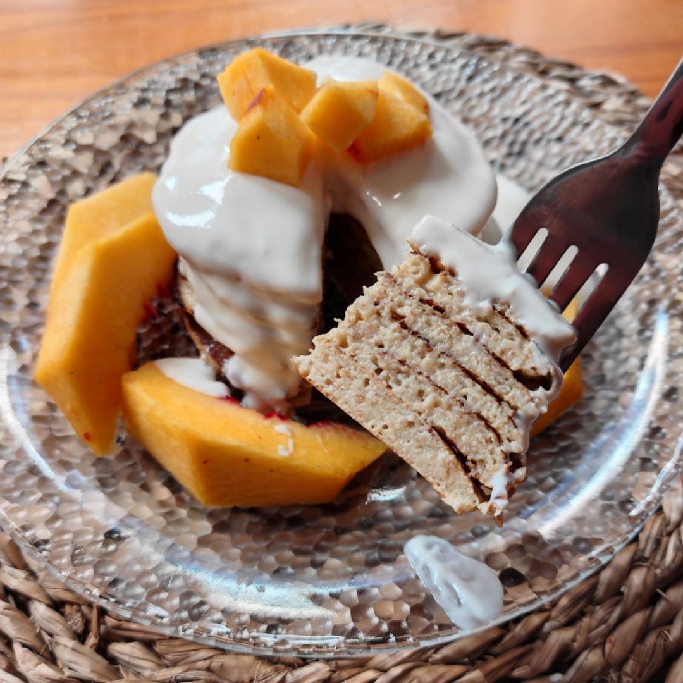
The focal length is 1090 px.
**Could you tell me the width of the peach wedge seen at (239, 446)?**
2.3 centimetres

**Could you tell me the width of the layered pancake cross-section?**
5.3 centimetres

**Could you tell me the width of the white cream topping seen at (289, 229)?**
7.7 centimetres

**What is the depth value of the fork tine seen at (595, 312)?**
24.9 centimetres

